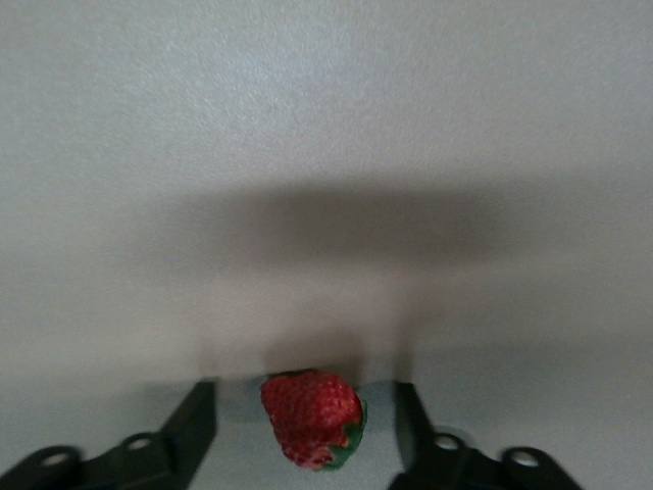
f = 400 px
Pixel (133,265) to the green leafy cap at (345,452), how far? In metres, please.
About 0.095 meters
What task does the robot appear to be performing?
The robot appears to be positioning its gripper to pick up, or having just released, a piece of fruit.
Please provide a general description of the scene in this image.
A single red strawberry with a green leafy top lies on a plain, light grey surface. Two black gripper fingers extend from the bottom edge of the image, one on either side of the fruit. Soft, dark shadows fall across the otherwise empty surface.
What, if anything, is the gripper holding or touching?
Apparently nothing; its fingers are open.
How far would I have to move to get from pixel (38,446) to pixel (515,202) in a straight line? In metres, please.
About 0.199 meters
